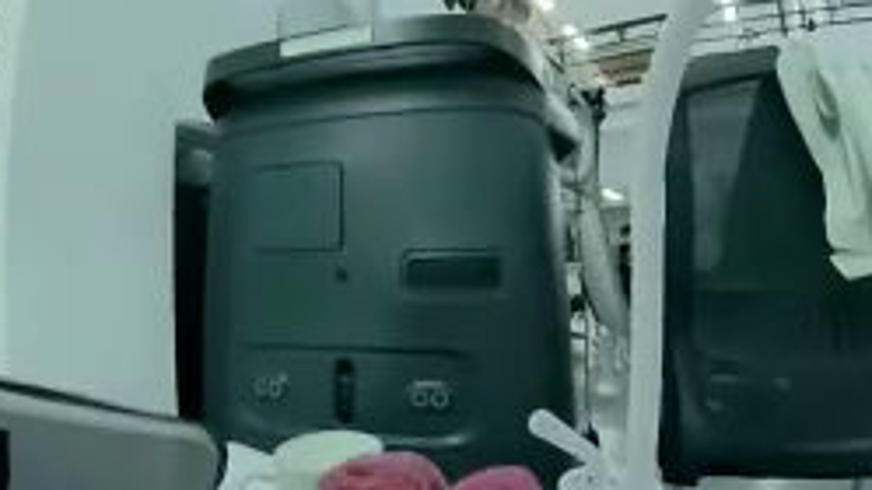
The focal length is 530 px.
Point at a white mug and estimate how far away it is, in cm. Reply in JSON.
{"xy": [299, 463], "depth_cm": 36.4}
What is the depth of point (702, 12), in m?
0.19
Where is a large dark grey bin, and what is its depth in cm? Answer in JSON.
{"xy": [386, 288], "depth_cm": 68.6}
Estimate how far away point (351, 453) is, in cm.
37.8
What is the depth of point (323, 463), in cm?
36.1
